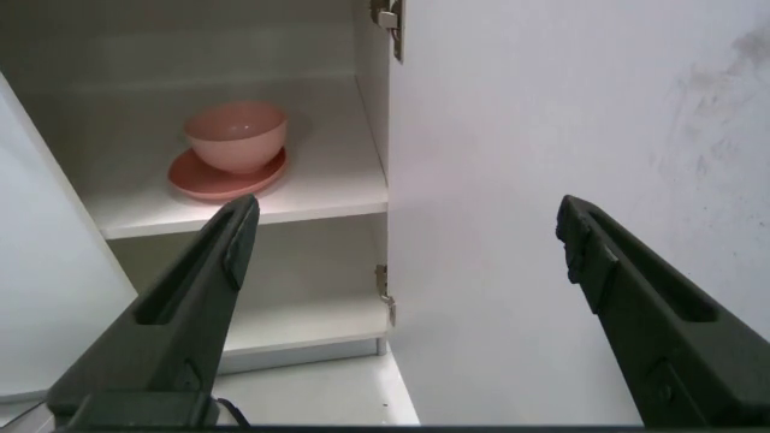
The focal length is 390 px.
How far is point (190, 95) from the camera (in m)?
0.733
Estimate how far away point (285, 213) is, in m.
0.493
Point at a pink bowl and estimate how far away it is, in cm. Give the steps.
Position in the image: (249, 142)
Opposite edges: (188, 137), (284, 137)
Size in the image = 284 - 188 = 96 px
True size ~ 12.9 cm
Depth = focal length * true size / size in the image = 390 * 12.9 / 96 = 52.4 cm
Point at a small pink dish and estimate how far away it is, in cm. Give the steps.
Position in the image: (205, 182)
Opposite edges: (167, 175), (280, 175)
Size in the image = 280 - 167 = 113 px
True size ~ 15.3 cm
Depth = focal length * true size / size in the image = 390 * 15.3 / 113 = 52.8 cm
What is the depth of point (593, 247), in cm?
10.3
